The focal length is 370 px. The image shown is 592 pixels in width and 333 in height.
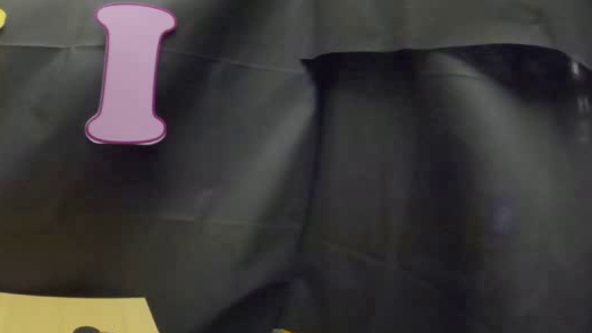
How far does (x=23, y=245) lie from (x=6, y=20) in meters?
0.57

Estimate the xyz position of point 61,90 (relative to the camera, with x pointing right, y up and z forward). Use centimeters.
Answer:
(-45.7, 19.3, 63.4)

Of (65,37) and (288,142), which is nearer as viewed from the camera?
(65,37)

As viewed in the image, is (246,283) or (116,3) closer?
(116,3)

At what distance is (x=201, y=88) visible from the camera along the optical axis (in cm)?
80.2

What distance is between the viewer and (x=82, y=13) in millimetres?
639

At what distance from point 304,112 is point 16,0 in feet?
2.47

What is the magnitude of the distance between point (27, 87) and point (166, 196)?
407 millimetres

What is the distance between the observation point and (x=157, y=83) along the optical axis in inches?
29.05

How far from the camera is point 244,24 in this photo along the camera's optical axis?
2.799 feet

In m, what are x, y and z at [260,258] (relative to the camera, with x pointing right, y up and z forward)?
(-0.085, -0.266, 0.928)

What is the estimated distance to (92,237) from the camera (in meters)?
0.69

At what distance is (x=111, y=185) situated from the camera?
0.70 m

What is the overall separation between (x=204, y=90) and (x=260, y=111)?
0.15 metres

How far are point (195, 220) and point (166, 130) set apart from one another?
240mm

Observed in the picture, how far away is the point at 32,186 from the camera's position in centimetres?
61.4

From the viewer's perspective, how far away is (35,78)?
0.61 metres

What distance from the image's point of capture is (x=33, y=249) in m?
0.62

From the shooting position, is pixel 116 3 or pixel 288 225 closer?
pixel 116 3

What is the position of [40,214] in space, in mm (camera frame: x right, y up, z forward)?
(-518, -104, 628)

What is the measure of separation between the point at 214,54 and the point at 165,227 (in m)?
0.46
